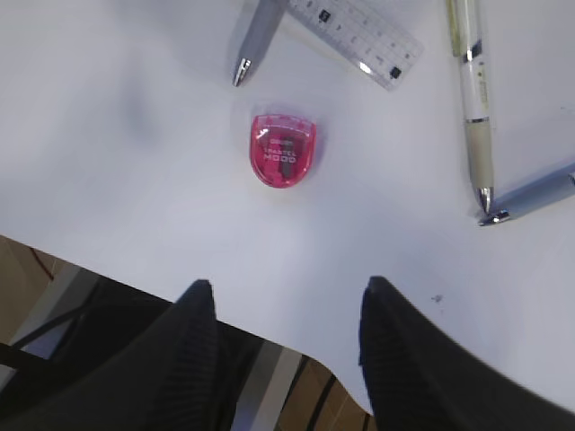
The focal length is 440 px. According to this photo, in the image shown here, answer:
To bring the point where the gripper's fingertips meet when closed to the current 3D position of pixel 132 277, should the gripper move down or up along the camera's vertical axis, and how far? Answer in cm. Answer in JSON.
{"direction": "down", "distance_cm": 2.7}

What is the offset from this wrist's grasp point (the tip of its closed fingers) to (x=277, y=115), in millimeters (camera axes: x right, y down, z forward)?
(-6, -73, 131)

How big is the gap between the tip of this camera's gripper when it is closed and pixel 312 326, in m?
0.18

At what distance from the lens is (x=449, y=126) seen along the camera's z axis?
25.4 cm

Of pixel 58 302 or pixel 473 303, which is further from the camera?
pixel 58 302

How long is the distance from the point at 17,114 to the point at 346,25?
8.05 inches

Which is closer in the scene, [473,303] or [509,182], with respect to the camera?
[509,182]

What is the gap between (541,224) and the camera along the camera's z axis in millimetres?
264

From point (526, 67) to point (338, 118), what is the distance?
0.10 meters

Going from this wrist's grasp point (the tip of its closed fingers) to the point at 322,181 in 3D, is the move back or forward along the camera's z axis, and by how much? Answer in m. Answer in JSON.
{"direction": "forward", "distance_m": 0.147}

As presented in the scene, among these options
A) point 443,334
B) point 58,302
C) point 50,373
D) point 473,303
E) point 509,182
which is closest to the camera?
point 443,334

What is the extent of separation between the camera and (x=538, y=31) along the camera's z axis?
0.781ft

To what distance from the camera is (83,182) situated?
280 mm

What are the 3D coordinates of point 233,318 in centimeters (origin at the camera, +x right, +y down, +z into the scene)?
(-3.8, 8.0, 29.6)

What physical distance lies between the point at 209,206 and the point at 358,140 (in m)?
0.10

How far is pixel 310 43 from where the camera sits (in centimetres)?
24.8

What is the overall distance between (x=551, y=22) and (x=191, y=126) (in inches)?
8.13

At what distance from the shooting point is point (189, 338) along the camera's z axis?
0.09 meters

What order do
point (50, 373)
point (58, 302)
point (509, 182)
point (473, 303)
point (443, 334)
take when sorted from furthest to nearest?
point (58, 302) → point (50, 373) → point (473, 303) → point (509, 182) → point (443, 334)

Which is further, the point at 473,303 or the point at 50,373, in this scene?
the point at 50,373

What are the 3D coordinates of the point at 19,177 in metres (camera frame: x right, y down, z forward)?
(-0.171, -0.013, 0.282)

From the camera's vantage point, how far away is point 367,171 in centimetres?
26.5

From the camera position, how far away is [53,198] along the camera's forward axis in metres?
0.28

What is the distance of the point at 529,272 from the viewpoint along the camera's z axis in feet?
0.89

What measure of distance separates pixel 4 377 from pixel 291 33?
0.43 m

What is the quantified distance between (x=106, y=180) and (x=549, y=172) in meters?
0.27

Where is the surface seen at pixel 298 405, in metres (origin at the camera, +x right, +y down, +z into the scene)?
(0.027, 0.616, 1.320)
